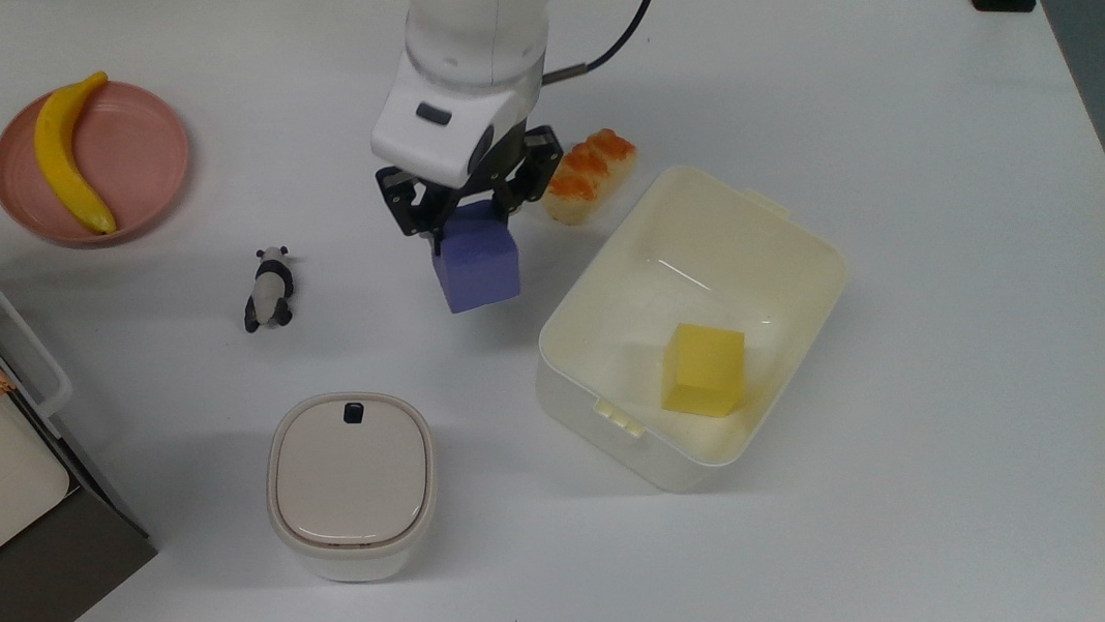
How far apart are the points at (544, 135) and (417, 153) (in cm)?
16.9
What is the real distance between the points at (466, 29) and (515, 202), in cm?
22.8
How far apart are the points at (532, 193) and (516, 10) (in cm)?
23.0
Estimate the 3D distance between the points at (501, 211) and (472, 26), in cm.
24.3
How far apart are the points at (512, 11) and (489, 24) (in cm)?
1.4
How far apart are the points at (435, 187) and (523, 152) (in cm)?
6.9
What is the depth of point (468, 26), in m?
0.50
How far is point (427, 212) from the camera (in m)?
0.71
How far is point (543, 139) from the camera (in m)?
0.68
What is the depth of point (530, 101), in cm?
58.3
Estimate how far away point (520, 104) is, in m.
0.57
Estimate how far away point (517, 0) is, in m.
0.49
